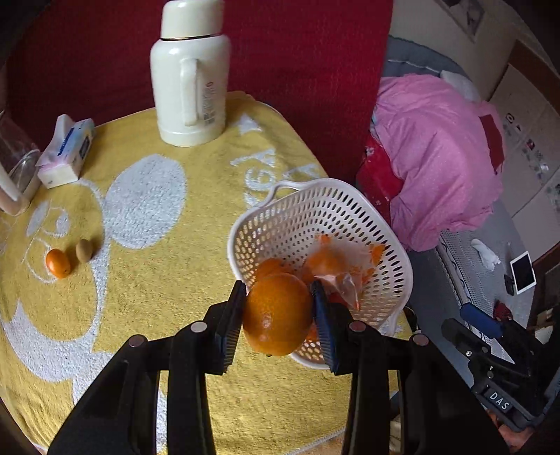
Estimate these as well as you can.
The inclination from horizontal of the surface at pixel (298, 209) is 72°.
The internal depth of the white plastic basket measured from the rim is 2.8 inches.
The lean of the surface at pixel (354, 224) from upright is 15°.
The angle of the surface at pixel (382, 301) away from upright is 17°.
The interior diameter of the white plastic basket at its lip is 6.8 inches.
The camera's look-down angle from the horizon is 59°.
